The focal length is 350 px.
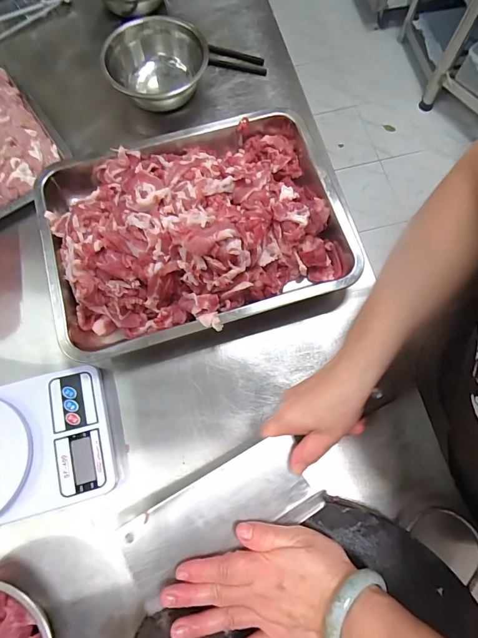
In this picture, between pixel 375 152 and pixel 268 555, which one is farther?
pixel 375 152

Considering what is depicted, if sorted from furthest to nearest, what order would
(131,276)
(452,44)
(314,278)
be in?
1. (452,44)
2. (314,278)
3. (131,276)

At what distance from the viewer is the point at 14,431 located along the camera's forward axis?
0.364m

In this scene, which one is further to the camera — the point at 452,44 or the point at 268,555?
the point at 452,44

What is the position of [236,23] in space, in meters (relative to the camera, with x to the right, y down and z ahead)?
(-0.003, -0.467, 0.558)

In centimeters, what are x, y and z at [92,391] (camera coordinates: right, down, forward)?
(-16.1, 8.0, 39.0)

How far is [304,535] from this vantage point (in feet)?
1.013

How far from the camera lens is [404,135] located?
148.3cm

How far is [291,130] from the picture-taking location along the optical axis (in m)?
0.484

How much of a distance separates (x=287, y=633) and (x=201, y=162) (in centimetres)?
45.5

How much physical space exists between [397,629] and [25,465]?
35.1 cm

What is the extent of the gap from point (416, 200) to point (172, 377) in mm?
1379

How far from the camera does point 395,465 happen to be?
384 mm

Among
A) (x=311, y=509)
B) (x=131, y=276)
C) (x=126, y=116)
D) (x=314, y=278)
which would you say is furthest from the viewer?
(x=126, y=116)

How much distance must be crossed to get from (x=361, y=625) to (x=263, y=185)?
41.3 centimetres

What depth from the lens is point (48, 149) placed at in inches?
18.48

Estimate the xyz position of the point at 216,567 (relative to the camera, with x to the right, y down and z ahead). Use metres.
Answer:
(-0.020, 0.214, 0.305)

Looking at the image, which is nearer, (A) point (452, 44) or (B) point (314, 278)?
(B) point (314, 278)

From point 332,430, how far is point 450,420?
14.3 cm

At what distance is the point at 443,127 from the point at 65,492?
180.7 centimetres

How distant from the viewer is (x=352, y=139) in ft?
4.824

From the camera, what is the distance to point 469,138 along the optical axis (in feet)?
4.804

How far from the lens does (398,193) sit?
140.1 centimetres
